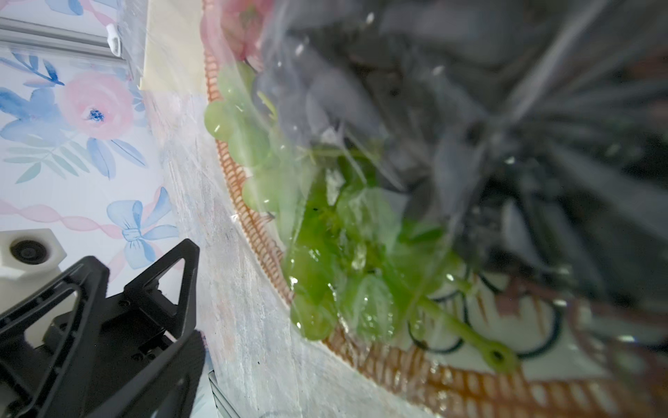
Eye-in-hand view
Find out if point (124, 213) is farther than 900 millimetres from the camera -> no
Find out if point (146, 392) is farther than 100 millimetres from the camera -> no
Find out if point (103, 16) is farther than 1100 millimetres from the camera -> no
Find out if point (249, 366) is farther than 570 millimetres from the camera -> no
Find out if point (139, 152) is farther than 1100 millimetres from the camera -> no
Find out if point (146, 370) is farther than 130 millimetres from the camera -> no
